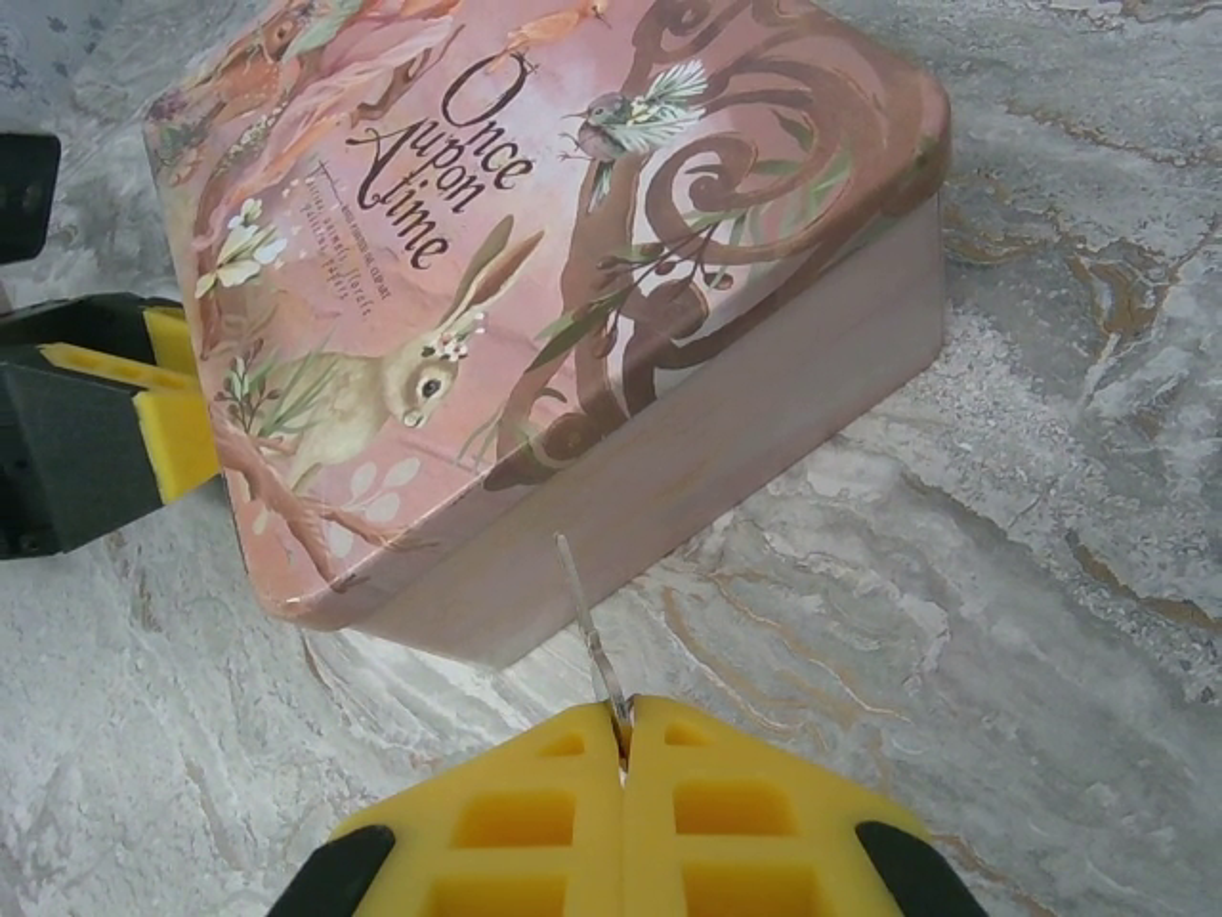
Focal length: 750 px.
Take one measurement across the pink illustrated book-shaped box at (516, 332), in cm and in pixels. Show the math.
Real size ≈ 20.7 cm
Endpoints: (193, 332), (942, 332)
Apparent size = 942 - 193 = 749 px
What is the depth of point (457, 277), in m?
0.177
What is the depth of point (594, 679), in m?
0.210
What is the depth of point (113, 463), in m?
0.216
